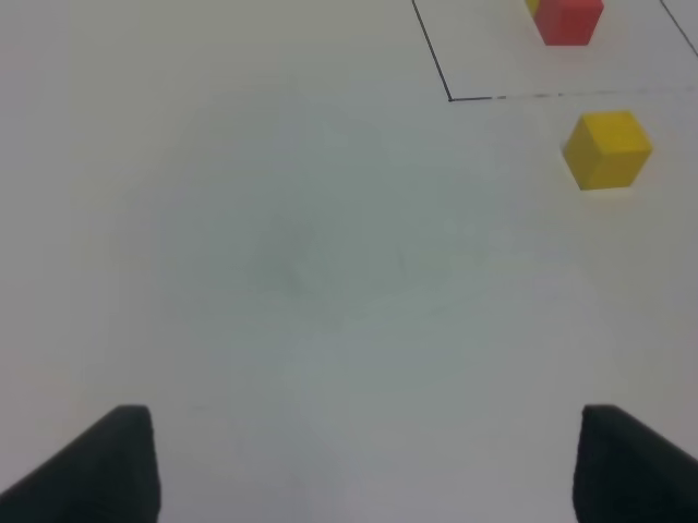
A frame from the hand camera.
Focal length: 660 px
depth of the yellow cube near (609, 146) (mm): 461
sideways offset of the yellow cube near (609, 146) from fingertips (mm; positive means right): 174
